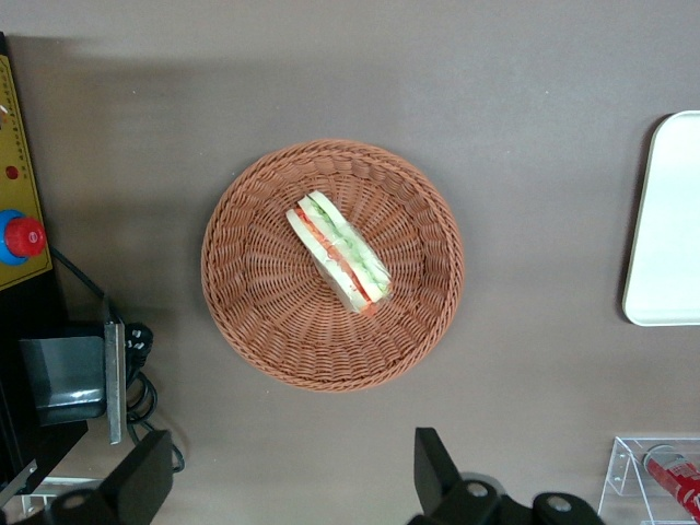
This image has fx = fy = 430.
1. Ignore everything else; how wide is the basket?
Around 29.0cm.
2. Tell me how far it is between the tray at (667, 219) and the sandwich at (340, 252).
Around 41.5cm.
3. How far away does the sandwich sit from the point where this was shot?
Around 42.3cm.
